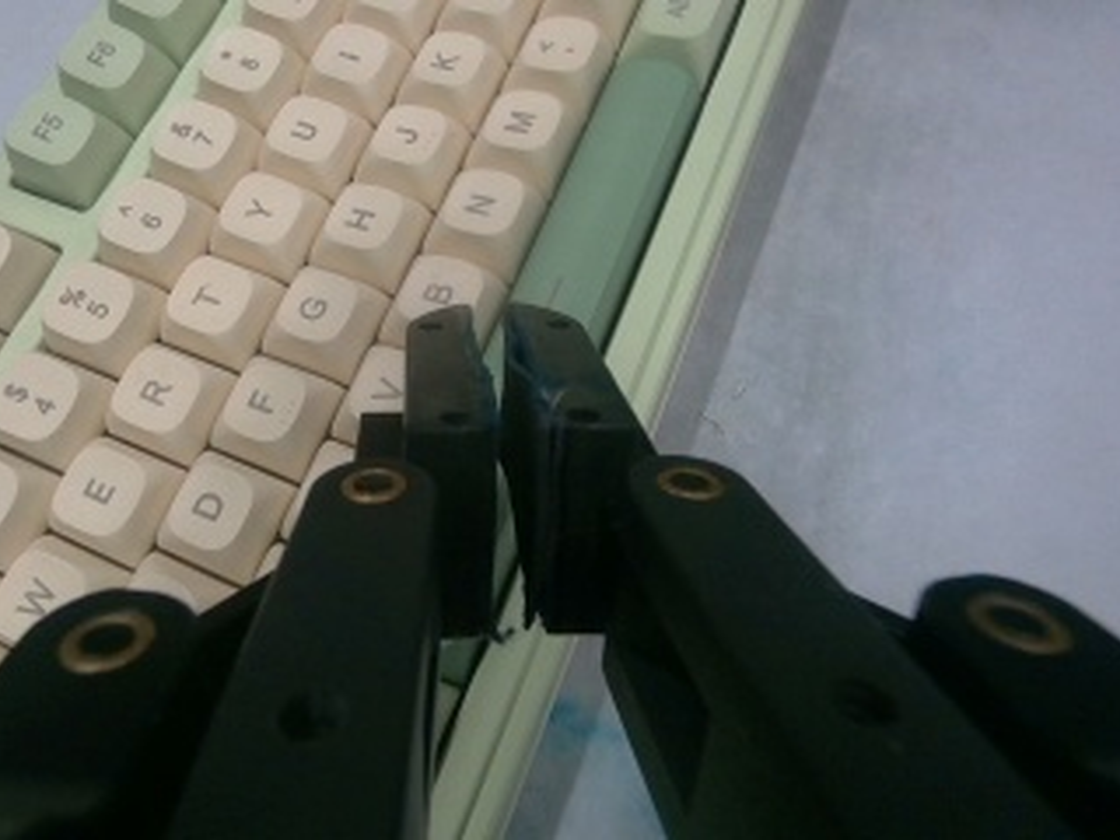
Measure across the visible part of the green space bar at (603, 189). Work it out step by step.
Actual size ≈ 1.7 cm
Opposite edges: (567, 175), (658, 212)
Apparent size = √((658 − 567)² + (212 − 175)²) = 98 px
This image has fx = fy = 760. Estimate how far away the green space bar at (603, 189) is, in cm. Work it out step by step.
Depth = focal length × actual size ÷ apparent size = 760 × 1.7 ÷ 98 = 13.2 cm
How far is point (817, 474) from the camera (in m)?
0.137
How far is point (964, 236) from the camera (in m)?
0.149
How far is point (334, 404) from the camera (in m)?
0.128
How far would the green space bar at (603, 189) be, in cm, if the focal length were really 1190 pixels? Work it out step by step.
Depth = focal length × actual size ÷ apparent size = 1190 × 1.7 ÷ 98 = 20.6 cm
